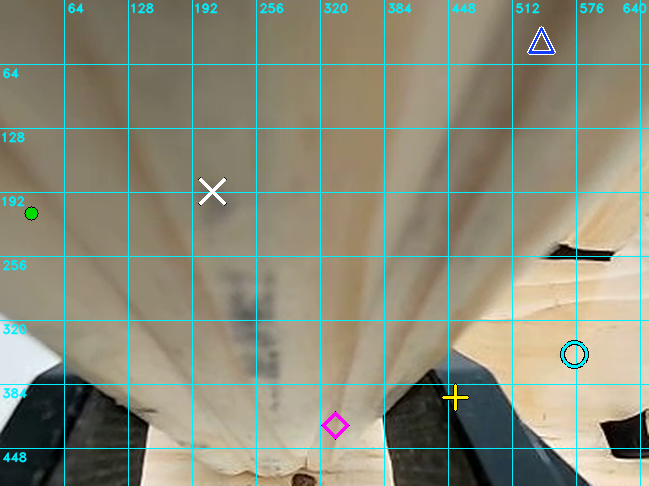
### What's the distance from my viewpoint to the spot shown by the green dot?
About 47 mm.

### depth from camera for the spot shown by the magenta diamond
About 85 mm.

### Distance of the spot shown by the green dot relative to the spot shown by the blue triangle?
About 45 mm.

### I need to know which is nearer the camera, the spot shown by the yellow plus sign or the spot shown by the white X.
The spot shown by the white X.

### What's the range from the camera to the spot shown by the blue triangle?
About 44 mm.

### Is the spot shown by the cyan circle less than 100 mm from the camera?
No.

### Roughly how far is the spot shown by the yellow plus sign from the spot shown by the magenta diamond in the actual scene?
About 25 mm.

